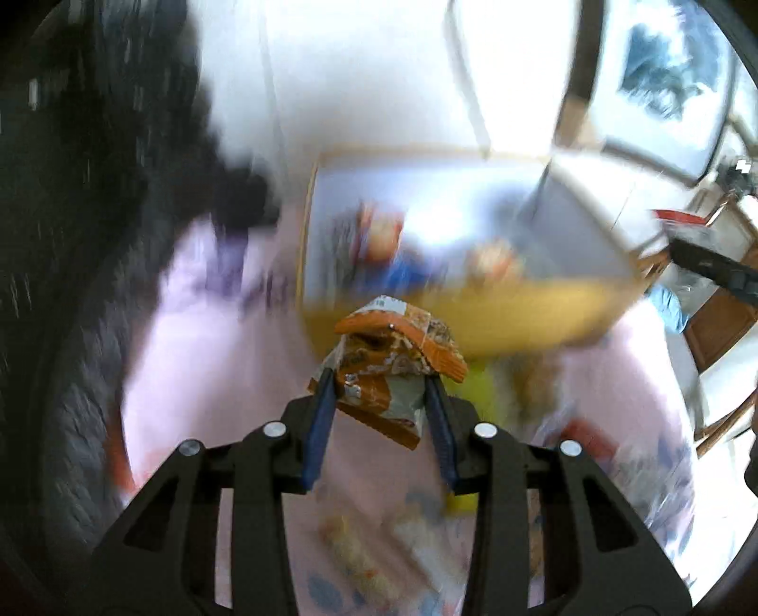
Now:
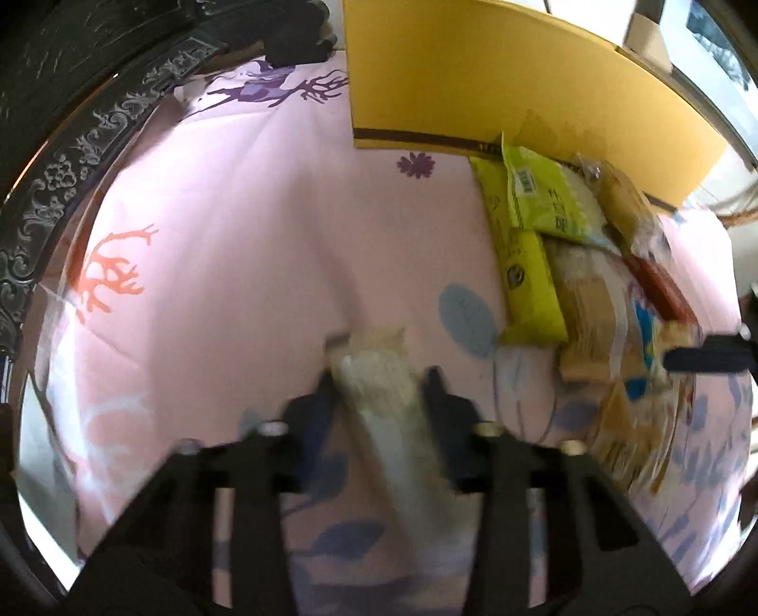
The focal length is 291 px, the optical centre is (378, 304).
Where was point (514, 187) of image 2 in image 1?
hidden
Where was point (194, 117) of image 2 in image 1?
[171, 317]
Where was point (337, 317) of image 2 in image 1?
[350, 520]
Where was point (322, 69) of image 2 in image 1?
[276, 250]
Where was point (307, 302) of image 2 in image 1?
[331, 513]
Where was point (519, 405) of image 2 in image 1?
[457, 543]
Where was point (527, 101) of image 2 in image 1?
[455, 335]
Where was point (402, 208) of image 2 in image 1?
[373, 442]
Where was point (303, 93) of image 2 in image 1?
[268, 296]
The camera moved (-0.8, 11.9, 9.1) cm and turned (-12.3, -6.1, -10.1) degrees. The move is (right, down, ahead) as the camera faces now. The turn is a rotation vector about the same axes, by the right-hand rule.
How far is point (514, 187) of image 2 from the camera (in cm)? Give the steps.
Match in image 1: hidden, so can't triangulate
Estimated depth ~ 13.8 cm
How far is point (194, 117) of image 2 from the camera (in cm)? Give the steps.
Match in image 1: (171, 317)
Lens distortion: too large to triangulate
Estimated depth ~ 23.1 cm
